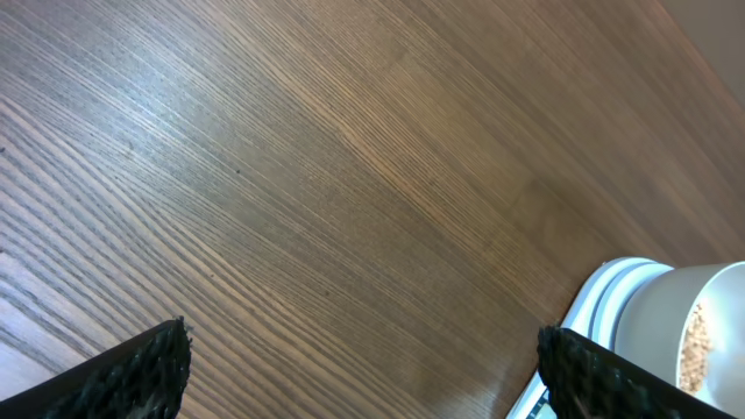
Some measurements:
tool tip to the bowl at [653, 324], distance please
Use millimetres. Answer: approx. 292 millimetres
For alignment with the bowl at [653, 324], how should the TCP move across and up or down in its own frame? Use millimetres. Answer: right 215 millimetres; down 131 millimetres
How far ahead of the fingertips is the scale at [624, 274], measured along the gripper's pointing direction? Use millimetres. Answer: approx. 211 millimetres
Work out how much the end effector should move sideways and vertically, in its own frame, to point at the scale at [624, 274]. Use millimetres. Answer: right 229 millimetres; down 129 millimetres
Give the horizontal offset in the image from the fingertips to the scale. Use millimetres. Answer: right 229 millimetres
